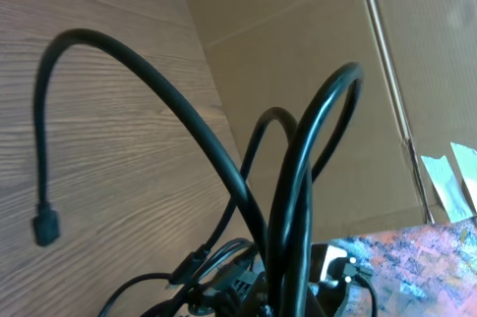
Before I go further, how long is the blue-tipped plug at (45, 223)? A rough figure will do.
5 cm
